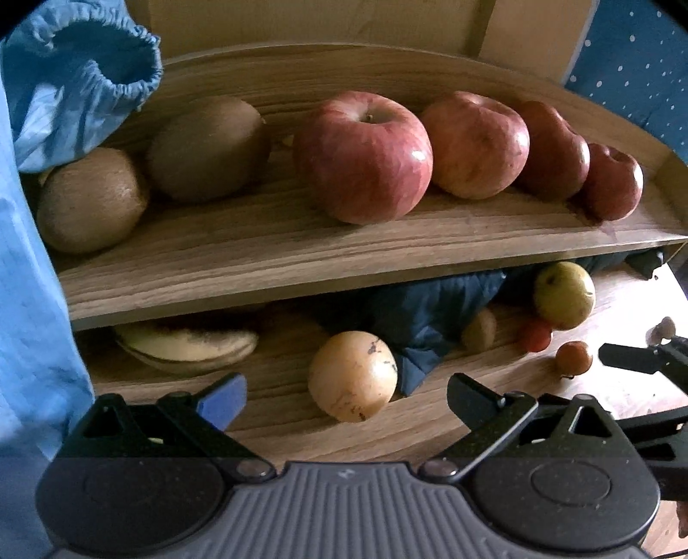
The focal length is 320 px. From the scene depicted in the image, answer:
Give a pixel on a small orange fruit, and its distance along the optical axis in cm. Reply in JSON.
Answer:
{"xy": [574, 357], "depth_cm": 18.5}

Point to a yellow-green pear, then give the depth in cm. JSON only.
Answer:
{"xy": [563, 294], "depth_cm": 18.6}

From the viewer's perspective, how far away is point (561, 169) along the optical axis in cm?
16.5

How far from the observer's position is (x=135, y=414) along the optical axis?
76 millimetres

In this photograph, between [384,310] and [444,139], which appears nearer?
[444,139]

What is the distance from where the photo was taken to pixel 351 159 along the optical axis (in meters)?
0.121

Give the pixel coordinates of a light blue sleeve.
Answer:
(38, 301)

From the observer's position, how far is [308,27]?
0.152 metres

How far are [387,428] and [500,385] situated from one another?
0.278ft

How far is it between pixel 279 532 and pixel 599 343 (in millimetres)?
300

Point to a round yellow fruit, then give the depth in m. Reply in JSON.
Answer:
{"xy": [352, 376], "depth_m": 0.156}

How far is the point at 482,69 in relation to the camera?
0.184m

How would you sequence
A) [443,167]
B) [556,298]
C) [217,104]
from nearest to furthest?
[217,104] → [443,167] → [556,298]

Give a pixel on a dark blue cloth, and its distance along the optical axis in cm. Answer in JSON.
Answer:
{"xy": [429, 314], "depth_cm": 18.2}

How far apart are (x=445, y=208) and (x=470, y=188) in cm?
1.9

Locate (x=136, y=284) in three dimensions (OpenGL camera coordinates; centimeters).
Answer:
(-9.7, 0.7, -12.6)

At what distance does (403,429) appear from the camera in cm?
17.6

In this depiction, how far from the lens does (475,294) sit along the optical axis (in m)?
0.185

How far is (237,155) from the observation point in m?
0.138

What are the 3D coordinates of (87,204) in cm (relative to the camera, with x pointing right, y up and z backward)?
(-12.3, 4.5, -11.2)

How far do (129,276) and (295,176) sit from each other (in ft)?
0.343

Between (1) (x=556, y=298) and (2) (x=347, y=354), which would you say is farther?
(1) (x=556, y=298)
